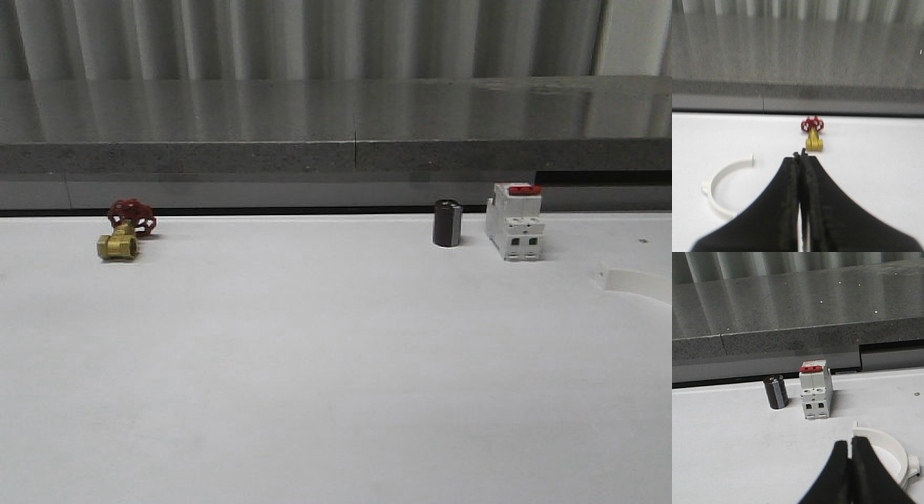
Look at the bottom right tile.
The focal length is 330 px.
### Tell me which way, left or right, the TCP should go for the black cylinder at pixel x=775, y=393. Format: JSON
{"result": "left"}

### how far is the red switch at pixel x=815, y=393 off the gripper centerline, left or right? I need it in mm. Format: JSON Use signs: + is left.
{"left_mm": 50}

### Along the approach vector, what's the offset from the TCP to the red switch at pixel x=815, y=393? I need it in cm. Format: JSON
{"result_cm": 32.0}

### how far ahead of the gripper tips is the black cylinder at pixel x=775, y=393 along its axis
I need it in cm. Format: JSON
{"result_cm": 35.9}

